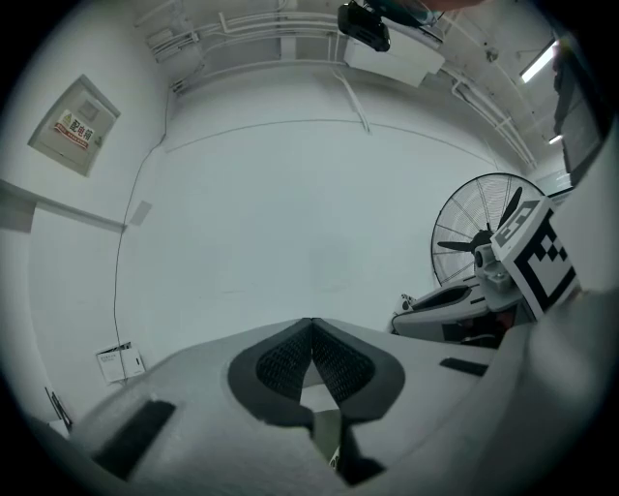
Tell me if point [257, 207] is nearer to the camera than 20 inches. No.
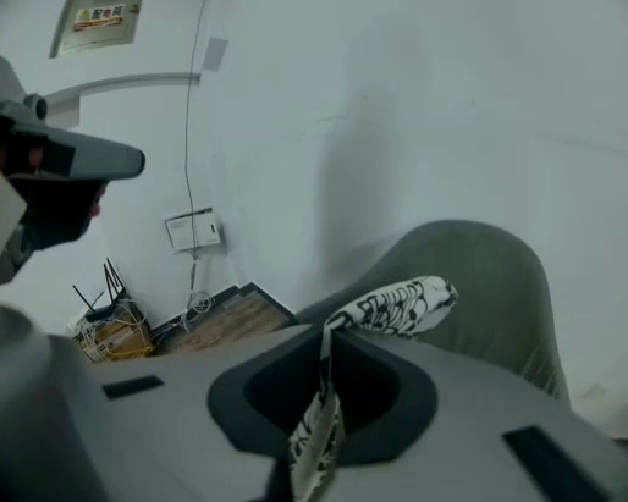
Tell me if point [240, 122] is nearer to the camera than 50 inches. Yes.
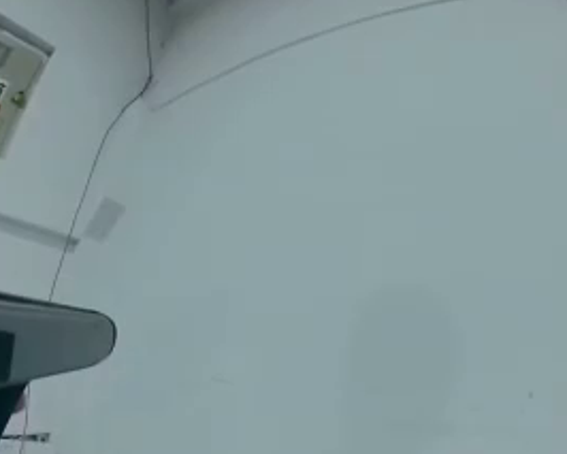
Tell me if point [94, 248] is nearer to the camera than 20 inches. No.
